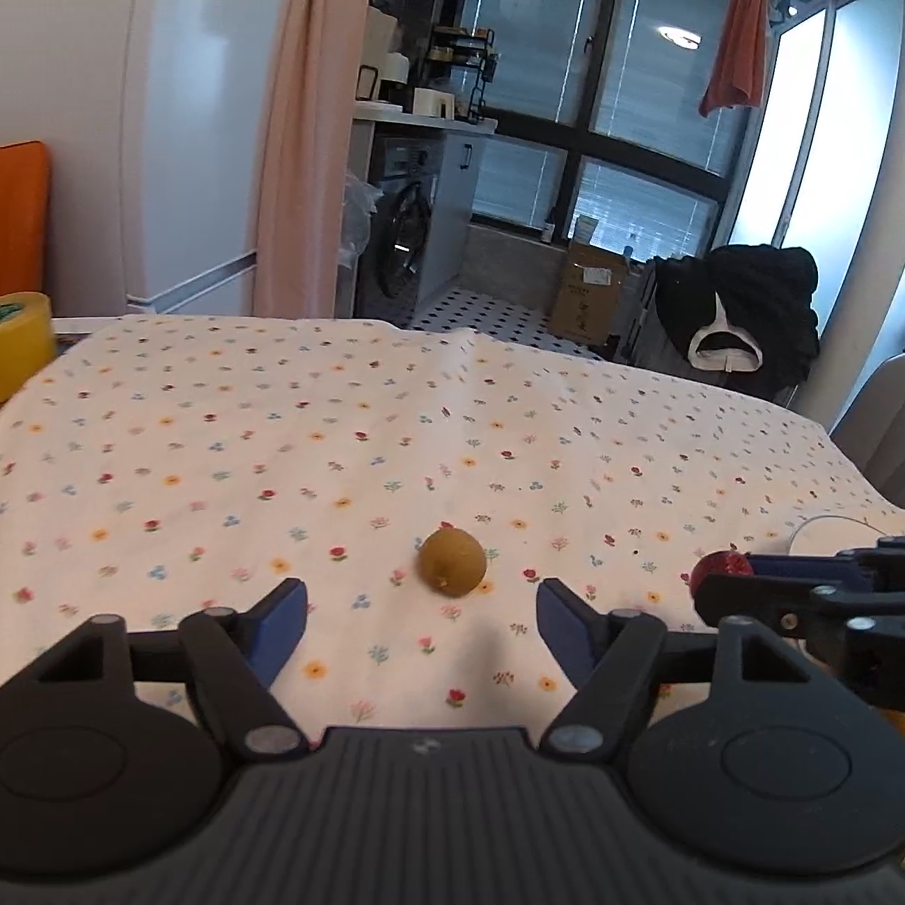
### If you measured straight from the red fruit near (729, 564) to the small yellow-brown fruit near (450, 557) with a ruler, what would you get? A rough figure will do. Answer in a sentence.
My estimate is 11 centimetres.

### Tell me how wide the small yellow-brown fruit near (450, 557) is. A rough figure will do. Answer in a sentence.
It's about 3 centimetres across.

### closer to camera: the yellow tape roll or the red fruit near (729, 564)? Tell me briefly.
Should be the red fruit.

